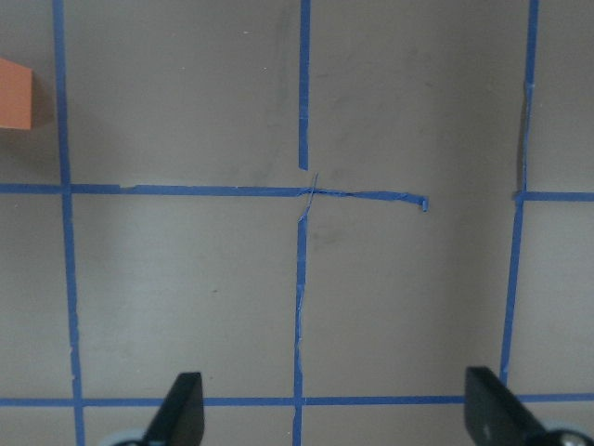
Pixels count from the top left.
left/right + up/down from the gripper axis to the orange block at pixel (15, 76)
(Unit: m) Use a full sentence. Aligning the claw with the orange block at pixel (15, 76) in the gripper's frame takes 0.278 m to the left and 0.169 m up.
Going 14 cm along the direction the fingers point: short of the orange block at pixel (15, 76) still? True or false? true
